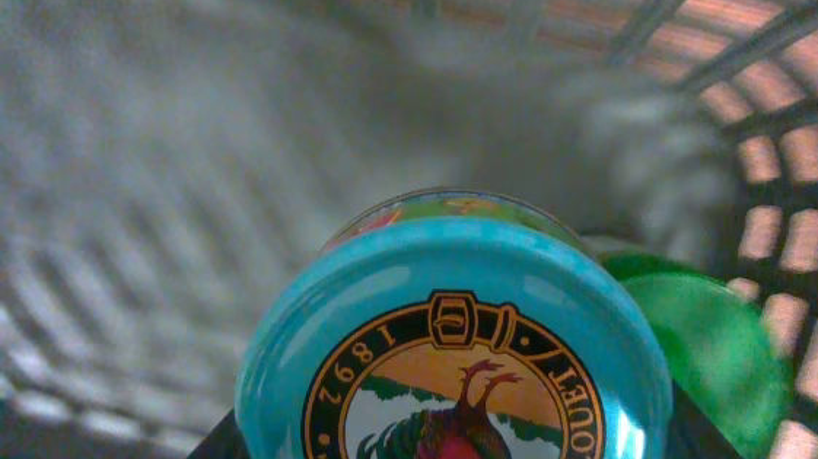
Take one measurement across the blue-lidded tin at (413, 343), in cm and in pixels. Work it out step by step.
Real span ≈ 6.3 cm
Edge pixels: (252, 343), (655, 343)
Span in pixels = 655 - 252 = 403 px
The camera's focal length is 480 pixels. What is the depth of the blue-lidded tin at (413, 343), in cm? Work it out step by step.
Distance from the camera = focal length × real span / span in pixels = 480 × 6.3 / 403 = 7.5 cm
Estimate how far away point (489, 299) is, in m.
0.072
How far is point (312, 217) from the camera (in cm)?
21.2
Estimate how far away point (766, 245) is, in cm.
17.3
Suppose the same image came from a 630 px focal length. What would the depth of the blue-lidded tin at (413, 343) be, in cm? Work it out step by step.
Distance from the camera = focal length × real span / span in pixels = 630 × 6.3 / 403 = 9.8 cm
